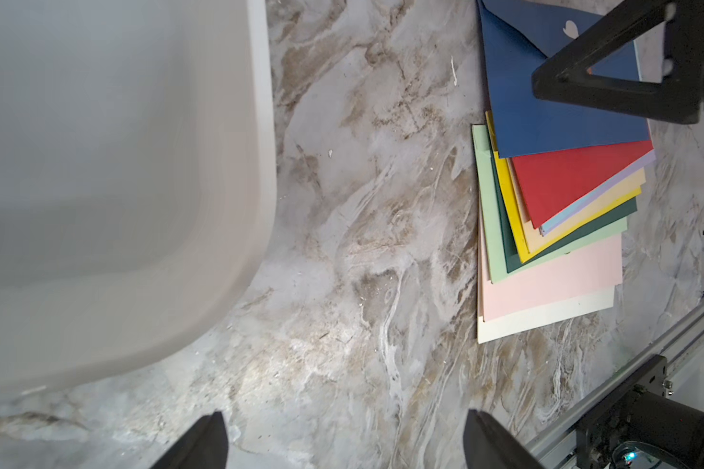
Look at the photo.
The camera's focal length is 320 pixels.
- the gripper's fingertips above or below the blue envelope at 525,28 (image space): Below
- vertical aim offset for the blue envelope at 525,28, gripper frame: Up by 11.6 centimetres
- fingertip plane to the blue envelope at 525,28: 22.7 centimetres
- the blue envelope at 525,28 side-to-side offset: Right by 13.7 centimetres
